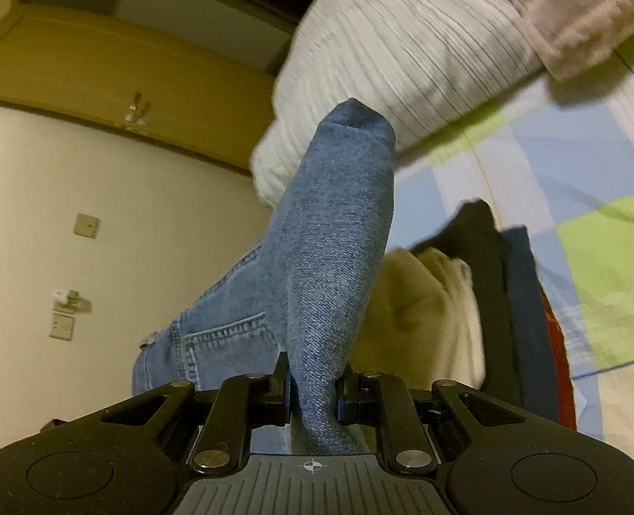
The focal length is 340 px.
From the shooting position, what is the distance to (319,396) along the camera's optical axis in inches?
3.96

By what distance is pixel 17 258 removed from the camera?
886mm

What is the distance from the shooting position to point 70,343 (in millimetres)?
925

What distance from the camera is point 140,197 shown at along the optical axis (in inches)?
50.17

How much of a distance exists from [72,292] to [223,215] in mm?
730

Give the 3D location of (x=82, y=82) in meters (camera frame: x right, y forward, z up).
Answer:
(-1.055, 1.163, 0.826)

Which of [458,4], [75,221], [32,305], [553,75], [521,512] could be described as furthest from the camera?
[75,221]

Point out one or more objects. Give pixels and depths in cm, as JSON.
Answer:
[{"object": "bed", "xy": [589, 180], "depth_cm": 28.7}]

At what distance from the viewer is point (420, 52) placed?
1.327 feet

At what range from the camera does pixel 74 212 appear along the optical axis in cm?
107.9

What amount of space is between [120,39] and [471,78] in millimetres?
1807

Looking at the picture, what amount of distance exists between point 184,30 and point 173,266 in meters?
2.24

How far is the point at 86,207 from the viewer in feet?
3.66

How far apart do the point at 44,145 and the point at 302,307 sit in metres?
1.56

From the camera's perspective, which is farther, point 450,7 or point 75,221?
point 75,221

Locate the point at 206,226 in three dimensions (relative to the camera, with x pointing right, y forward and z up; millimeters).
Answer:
(-467, 1415, 136)

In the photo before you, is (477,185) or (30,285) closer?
(477,185)

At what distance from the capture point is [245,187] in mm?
1609
